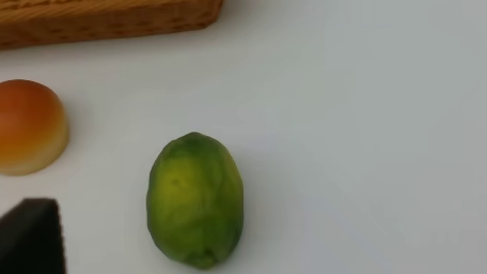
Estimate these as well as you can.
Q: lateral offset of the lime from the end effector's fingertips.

Left: 0.037 m

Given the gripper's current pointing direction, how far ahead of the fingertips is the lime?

0.213 m

